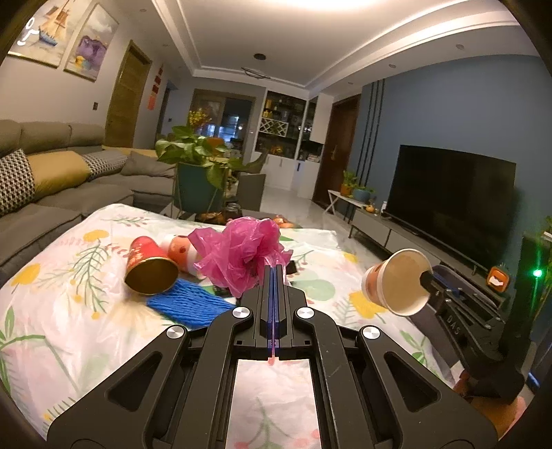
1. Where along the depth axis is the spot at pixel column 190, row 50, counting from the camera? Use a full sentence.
As far as I can tell, the spot at pixel column 190, row 50 is 269 cm from the camera.
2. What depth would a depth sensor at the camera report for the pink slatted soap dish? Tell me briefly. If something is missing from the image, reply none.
none
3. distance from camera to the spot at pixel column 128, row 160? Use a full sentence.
From the lens, the spot at pixel column 128, row 160 is about 167 cm away.
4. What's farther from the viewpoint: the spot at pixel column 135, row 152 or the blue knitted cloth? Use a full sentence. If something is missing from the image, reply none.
Given the spot at pixel column 135, row 152 and the blue knitted cloth, the farther one from the lens is the spot at pixel column 135, row 152.
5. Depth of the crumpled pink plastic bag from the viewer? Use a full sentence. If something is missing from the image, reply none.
Relative to the camera, the crumpled pink plastic bag sits at a depth of 14 cm.
